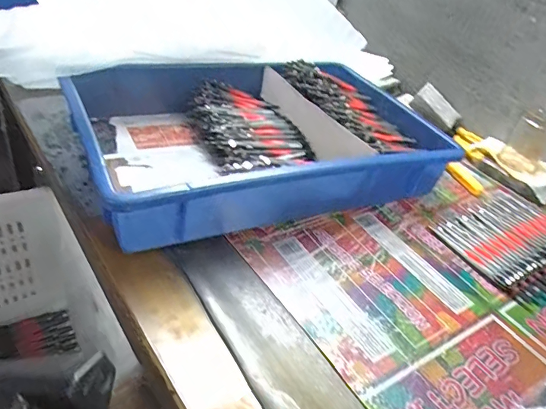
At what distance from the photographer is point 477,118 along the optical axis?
0.729 m

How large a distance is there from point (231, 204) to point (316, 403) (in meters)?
0.186

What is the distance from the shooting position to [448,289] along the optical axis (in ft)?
1.471

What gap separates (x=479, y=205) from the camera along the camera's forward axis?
574 mm

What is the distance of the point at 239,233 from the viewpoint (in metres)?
0.449

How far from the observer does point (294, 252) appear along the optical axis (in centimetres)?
44.6

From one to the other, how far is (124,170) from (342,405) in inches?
13.17

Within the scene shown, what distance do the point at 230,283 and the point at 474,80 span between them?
22.11 inches

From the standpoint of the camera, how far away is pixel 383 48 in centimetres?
82.7

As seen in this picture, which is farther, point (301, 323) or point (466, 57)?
point (466, 57)

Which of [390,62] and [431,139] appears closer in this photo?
[431,139]

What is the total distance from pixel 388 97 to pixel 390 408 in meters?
0.428

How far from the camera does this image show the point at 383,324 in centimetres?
39.4

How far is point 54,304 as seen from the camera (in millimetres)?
747

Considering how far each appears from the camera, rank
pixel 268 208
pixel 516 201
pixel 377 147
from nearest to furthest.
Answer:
pixel 268 208 < pixel 377 147 < pixel 516 201

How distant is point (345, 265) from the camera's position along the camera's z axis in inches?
17.59

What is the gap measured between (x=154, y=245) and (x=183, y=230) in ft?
0.097

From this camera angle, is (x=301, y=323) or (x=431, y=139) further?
(x=431, y=139)

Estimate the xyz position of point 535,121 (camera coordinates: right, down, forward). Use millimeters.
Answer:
(373, -119, 627)

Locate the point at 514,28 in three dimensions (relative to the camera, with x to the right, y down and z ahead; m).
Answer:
(0.355, -0.260, 0.649)

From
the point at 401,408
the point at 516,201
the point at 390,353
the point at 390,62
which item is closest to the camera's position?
the point at 401,408

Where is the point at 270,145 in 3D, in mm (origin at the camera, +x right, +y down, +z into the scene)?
(-3, -72, 541)

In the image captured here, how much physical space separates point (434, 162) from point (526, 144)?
22.0cm
